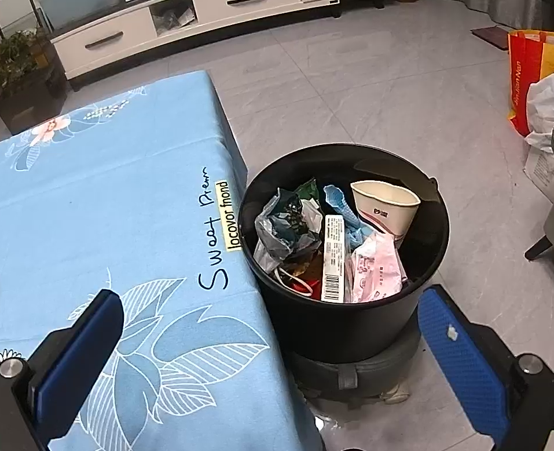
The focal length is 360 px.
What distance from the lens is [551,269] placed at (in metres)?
0.674

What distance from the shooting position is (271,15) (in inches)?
68.59

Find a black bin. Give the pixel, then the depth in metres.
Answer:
(430, 218), 0.368 metres

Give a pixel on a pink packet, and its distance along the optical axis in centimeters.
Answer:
(375, 270), 38.8 centimeters

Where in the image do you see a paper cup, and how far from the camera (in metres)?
(386, 206), 0.407 metres

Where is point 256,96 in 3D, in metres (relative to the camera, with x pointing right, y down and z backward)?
(-0.080, -0.507, -1.345)

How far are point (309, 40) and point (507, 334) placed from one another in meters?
1.605

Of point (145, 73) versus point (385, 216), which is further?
point (145, 73)

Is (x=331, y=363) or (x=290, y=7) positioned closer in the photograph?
(x=331, y=363)

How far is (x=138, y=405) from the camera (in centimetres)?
26.3

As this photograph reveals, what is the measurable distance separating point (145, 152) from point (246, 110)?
2.834 ft

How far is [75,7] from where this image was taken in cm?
147.3

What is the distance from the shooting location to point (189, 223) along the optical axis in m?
0.388

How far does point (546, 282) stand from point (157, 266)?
2.701ft

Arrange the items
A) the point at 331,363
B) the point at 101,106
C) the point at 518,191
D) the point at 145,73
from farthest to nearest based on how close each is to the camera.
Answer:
the point at 145,73, the point at 518,191, the point at 101,106, the point at 331,363

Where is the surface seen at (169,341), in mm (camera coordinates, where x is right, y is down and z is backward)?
(-96, 106, -300)

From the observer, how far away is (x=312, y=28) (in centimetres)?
176.4

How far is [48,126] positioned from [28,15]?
177.8 centimetres

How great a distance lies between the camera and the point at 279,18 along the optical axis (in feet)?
5.976

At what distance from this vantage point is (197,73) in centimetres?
62.8
